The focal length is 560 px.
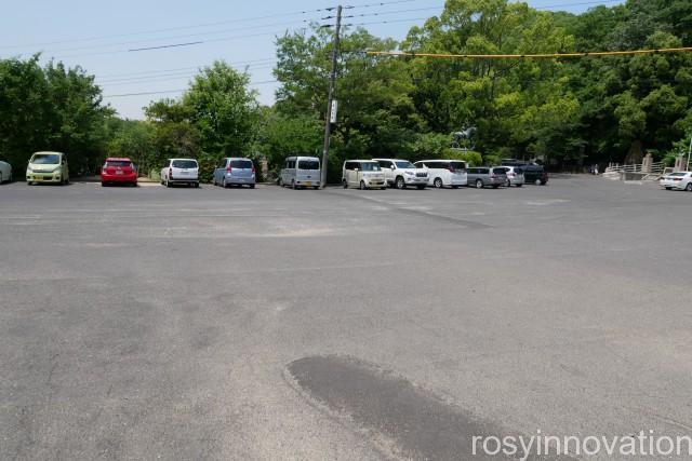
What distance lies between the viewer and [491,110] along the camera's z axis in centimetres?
4994

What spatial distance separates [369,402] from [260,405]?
2.69 ft

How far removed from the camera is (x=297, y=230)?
47.7ft

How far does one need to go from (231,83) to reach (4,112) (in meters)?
15.2

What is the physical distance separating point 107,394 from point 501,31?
5257 cm

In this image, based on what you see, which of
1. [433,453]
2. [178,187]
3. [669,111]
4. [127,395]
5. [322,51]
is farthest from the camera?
[669,111]

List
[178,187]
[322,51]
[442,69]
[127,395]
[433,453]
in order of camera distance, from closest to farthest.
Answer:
[433,453]
[127,395]
[178,187]
[322,51]
[442,69]

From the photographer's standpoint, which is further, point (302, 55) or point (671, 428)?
point (302, 55)

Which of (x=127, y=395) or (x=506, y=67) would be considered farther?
(x=506, y=67)

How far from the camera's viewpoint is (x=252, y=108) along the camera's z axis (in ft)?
135

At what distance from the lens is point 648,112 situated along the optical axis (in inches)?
2576

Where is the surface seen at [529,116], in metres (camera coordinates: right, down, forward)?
(16.47, -10.30, 50.19)

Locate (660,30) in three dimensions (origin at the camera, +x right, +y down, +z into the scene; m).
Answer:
(37.43, -23.83, 66.56)

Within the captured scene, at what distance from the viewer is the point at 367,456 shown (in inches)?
136

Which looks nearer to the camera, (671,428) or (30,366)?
(671,428)

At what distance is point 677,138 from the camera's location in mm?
65438

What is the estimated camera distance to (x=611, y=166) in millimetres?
69938

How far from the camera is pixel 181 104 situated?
40562mm

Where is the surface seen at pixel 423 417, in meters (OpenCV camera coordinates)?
(0.55, 1.33, 3.98)

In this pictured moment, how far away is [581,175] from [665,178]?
26.3 m

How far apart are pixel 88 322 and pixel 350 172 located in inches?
1189

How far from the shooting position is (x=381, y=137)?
43.8 m

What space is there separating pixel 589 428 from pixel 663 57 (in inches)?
2886
